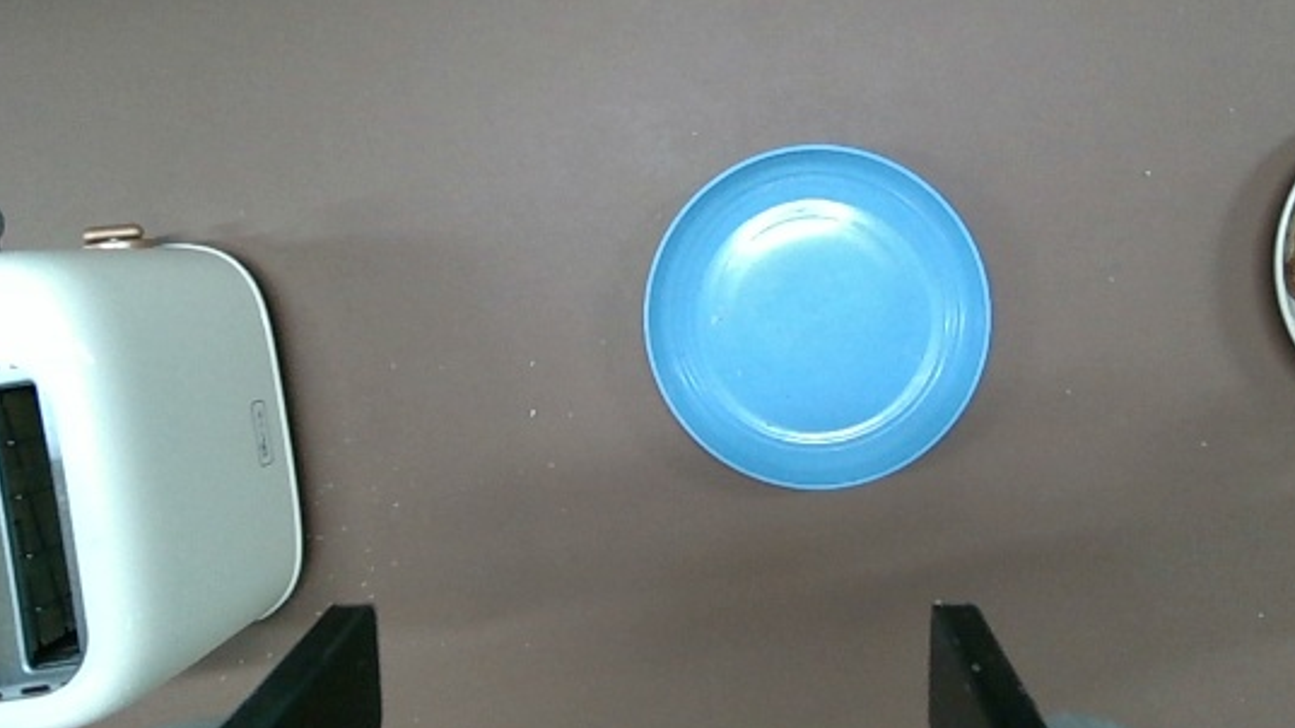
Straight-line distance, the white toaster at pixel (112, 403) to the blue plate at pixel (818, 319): 36.1 centimeters.
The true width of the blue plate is 19.9 centimeters.
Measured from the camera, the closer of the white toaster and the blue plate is the white toaster.
